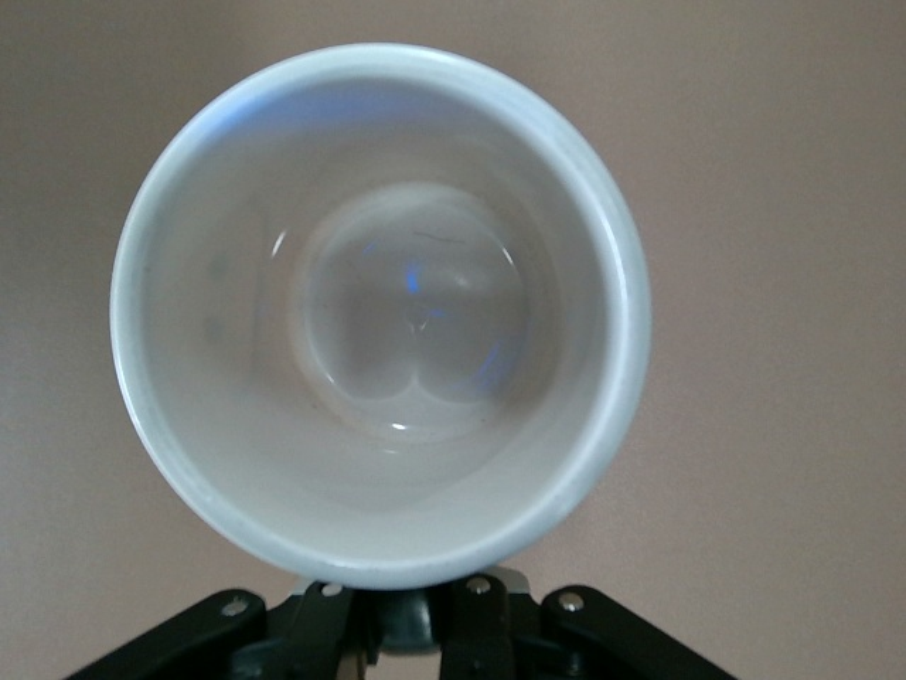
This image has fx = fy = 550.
A grasp on the cup at (x=382, y=318) requires a jaw opening of about 3.8 inches.
